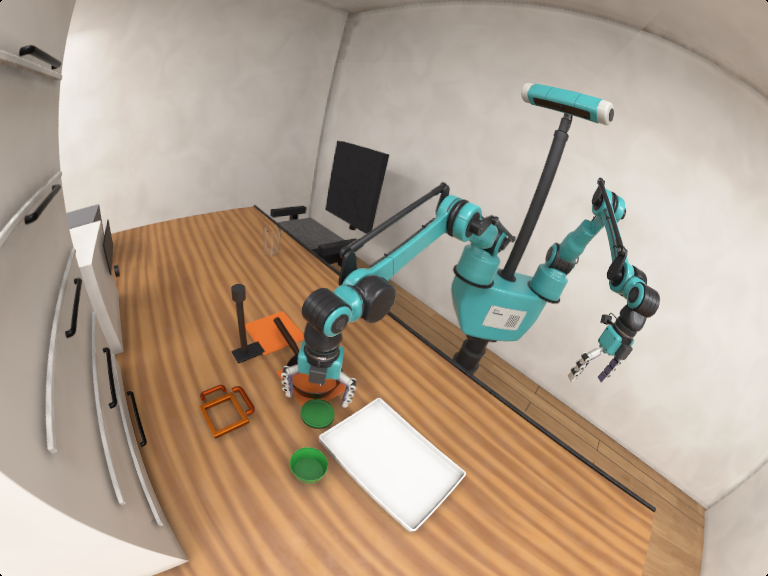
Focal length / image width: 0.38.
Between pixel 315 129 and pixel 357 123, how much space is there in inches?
25.37

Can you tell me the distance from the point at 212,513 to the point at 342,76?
3.822 metres

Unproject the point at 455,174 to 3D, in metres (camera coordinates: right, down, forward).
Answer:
(0.602, -0.956, 2.250)

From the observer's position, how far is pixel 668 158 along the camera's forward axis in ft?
3.490

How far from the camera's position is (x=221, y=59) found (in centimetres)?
186.3

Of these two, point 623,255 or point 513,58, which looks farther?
point 513,58

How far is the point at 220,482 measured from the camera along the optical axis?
43.4 cm

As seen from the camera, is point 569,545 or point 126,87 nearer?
point 569,545

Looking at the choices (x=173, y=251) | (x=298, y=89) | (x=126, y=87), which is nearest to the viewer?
(x=173, y=251)

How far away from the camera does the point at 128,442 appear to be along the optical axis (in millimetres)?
348

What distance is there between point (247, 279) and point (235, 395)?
538 mm

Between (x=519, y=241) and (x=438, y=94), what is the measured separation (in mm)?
1845

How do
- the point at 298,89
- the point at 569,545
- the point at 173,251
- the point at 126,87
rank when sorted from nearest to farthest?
the point at 569,545
the point at 173,251
the point at 126,87
the point at 298,89

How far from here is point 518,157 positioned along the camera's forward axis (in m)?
1.840

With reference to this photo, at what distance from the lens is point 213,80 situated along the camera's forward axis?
6.401 feet

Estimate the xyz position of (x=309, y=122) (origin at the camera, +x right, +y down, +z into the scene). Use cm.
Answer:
(-90.1, -200.2, 301.5)

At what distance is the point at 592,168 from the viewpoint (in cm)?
148.4

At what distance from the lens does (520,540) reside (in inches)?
16.82

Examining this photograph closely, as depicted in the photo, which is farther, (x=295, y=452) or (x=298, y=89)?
(x=298, y=89)

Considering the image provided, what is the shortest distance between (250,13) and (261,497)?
357.0cm

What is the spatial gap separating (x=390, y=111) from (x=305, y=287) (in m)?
2.278

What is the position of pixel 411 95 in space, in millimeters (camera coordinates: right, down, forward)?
(258, -1806, 2283)

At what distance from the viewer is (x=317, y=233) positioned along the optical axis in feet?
7.404
